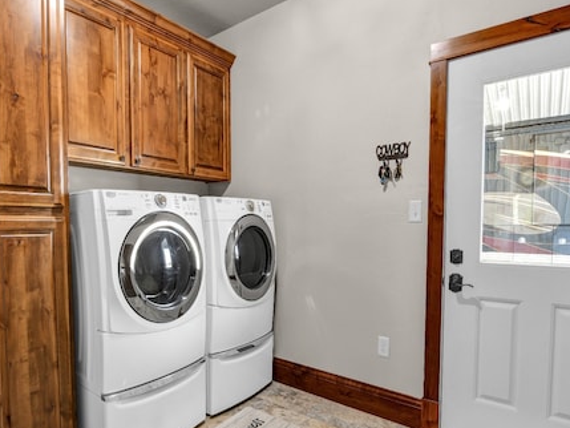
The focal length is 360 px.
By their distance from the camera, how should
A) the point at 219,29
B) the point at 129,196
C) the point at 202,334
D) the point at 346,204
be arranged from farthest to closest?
1. the point at 219,29
2. the point at 346,204
3. the point at 202,334
4. the point at 129,196

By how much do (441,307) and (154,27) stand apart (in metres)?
2.39

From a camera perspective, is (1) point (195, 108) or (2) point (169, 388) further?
(1) point (195, 108)

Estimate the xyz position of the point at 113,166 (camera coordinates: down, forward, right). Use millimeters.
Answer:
(-274, 2159, -1032)

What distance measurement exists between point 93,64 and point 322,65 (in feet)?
4.50

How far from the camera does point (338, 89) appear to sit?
2392 millimetres

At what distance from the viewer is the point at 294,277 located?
101 inches

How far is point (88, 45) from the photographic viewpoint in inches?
80.1

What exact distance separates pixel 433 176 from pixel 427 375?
3.56 ft

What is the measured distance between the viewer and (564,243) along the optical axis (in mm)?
1738

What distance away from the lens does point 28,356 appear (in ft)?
4.74

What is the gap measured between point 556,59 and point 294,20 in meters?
1.54

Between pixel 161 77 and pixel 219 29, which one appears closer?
pixel 161 77

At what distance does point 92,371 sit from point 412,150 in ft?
6.53

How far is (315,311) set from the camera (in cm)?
244

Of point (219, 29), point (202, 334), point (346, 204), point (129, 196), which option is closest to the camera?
point (129, 196)

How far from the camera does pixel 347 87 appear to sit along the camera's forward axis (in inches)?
92.7

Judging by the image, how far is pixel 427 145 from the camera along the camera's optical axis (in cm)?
207

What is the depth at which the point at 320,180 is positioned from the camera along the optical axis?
246 cm

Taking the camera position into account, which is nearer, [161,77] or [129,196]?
[129,196]

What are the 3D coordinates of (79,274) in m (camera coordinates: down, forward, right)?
(0.29, 1.65, -0.98)

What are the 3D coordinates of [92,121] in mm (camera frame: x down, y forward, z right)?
(-508, 2032, -1084)

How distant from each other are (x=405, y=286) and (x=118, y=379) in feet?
5.18
